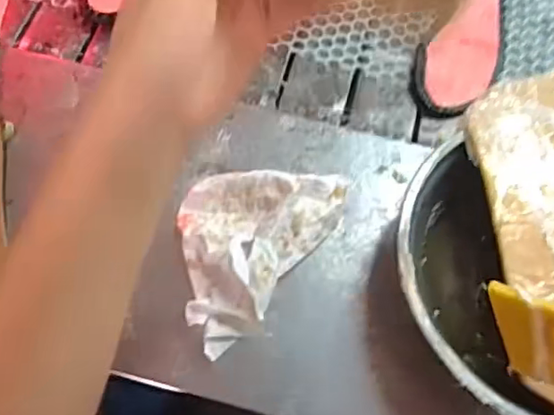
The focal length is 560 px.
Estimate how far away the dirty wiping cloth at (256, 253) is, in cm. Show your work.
Edge pixels: (341, 177), (204, 354)
Actual size ≈ 17.0 cm
Size in pixels = sqrt((341 - 204)^2 + (354 - 177)^2) = 224 px
Depth = focal length * actual size / size in pixels = 560 * 17.0 / 224 = 42.5 cm
